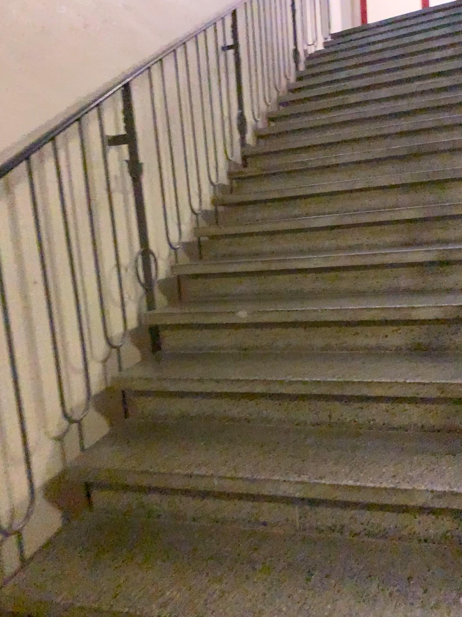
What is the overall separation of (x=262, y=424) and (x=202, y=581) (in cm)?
55

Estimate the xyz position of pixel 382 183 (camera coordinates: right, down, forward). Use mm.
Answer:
(769, -596, 2580)

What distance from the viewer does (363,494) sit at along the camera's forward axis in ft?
4.12

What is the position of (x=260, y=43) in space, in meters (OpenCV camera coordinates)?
(0.23, -1.99, 3.96)

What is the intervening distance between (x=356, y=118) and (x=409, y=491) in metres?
2.80

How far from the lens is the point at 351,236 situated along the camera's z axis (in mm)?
2244

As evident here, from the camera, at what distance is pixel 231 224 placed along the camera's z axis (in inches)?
106

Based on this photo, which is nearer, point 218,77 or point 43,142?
point 43,142

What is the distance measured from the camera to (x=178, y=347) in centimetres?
200

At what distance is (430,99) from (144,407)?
111 inches

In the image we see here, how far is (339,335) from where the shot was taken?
1.85 meters

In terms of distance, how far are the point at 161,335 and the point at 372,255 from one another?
36.0 inches

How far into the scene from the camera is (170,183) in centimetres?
257

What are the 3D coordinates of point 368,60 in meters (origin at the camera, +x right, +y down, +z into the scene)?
(1.19, -2.08, 4.42)

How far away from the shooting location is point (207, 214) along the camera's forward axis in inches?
111

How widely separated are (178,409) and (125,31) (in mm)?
1642

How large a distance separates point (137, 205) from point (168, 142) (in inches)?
18.4

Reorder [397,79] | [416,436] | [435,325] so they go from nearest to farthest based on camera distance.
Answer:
[416,436], [435,325], [397,79]

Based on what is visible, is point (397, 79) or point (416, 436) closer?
point (416, 436)

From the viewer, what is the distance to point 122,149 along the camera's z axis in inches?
85.7

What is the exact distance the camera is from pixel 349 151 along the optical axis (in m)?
3.01

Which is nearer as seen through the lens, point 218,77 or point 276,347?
point 276,347

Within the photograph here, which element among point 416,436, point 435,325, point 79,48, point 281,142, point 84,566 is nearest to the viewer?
point 84,566
